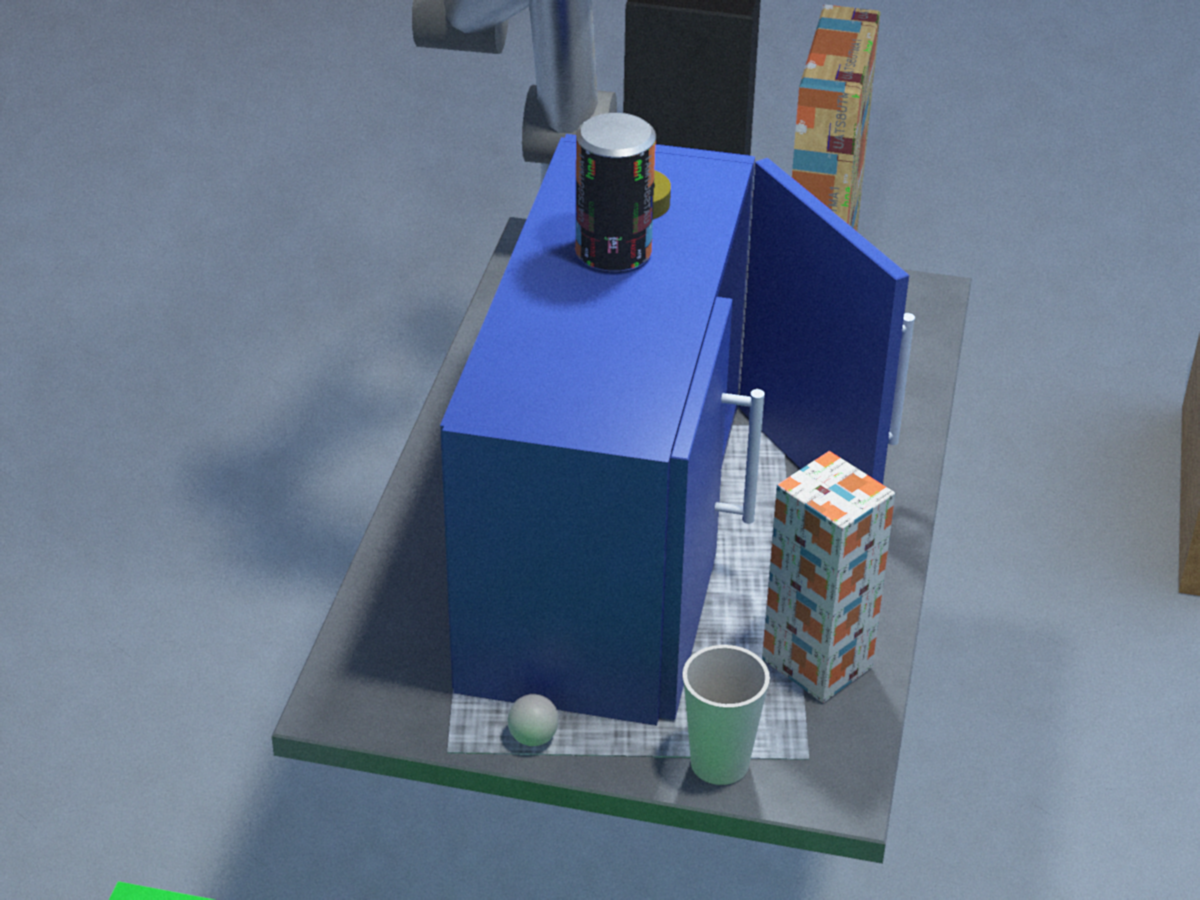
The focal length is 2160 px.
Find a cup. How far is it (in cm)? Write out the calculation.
Pixel: (723, 710)
Endpoints: (726, 645), (726, 783)
Span in pixels = 783 − 645 = 138 px
Real span ≈ 11.5 cm
Depth = focal length × real span / span in pixels = 2160 × 11.5 / 138 = 180.0 cm
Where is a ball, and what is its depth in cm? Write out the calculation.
Pixel: (533, 720)
Endpoints: (533, 694), (533, 745)
Span in pixels = 745 − 694 = 51 px
Real span ≈ 4.2 cm
Depth = focal length × real span / span in pixels = 2160 × 4.2 / 51 = 177.9 cm
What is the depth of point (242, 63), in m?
4.323
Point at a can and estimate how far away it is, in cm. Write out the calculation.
Pixel: (614, 192)
Endpoints: (614, 272), (616, 113)
Span in pixels = √((616 − 614)² + (272 − 113)²) = 159 px
Real span ≈ 13.4 cm
Depth = focal length × real span / span in pixels = 2160 × 13.4 / 159 = 182.0 cm
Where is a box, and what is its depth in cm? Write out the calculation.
Pixel: (826, 575)
Endpoints: (769, 569), (882, 584)
Span in pixels = √((882 − 769)² + (584 − 569)²) = 114 px
Real span ≈ 9.5 cm
Depth = focal length × real span / span in pixels = 2160 × 9.5 / 114 = 180.0 cm
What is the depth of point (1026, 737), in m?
2.937
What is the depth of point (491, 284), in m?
2.328
